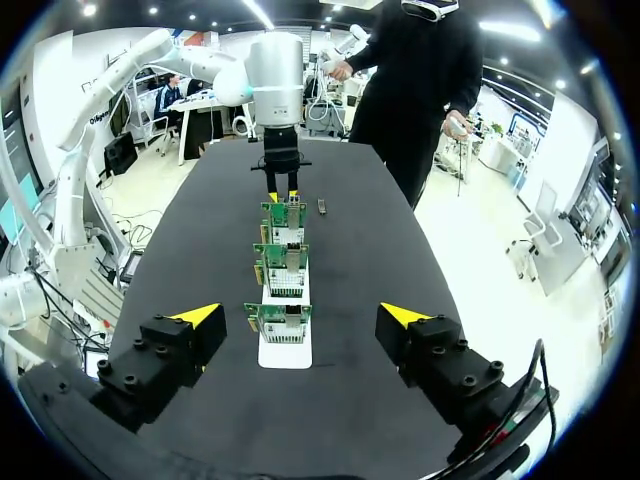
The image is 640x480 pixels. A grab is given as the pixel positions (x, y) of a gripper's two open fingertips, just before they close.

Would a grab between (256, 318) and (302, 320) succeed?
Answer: No

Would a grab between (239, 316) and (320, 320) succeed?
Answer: Yes

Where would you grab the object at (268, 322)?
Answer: [[239, 315], [320, 317]]

